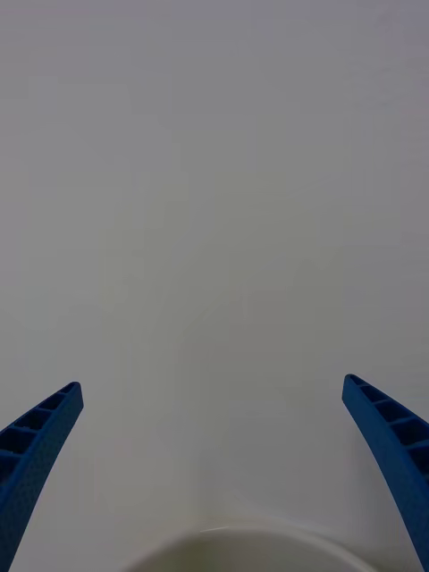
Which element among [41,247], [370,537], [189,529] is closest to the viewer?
[370,537]

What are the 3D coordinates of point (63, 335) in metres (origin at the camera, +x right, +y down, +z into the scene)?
(-0.111, 0.036, 0.259)

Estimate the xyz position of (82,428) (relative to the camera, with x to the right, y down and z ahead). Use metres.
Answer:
(-0.100, 0.108, 0.266)

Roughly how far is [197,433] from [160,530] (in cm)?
8.5

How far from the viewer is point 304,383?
20.0 cm

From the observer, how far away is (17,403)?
0.292 m

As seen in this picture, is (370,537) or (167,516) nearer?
(370,537)

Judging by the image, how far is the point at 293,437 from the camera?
0.673 ft

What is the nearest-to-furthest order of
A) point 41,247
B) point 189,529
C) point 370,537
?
point 370,537 < point 189,529 < point 41,247

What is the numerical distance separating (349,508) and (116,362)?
169 millimetres

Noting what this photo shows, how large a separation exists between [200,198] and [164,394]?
0.423ft

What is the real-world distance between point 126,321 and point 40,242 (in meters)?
0.092

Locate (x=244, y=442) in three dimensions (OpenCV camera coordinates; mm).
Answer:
(19, 96, 216)

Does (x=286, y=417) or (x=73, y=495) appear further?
(x=73, y=495)

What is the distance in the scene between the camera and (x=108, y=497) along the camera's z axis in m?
0.266

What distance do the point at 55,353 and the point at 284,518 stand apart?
0.631 feet

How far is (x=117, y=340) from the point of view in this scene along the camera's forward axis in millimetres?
243

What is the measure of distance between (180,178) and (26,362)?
0.192 meters

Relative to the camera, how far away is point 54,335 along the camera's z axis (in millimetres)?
262

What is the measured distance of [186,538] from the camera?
9.14 inches

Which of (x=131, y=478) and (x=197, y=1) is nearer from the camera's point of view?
(x=197, y=1)

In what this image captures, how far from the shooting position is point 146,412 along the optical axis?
0.781ft

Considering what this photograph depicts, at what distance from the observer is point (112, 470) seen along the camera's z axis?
0.856 ft
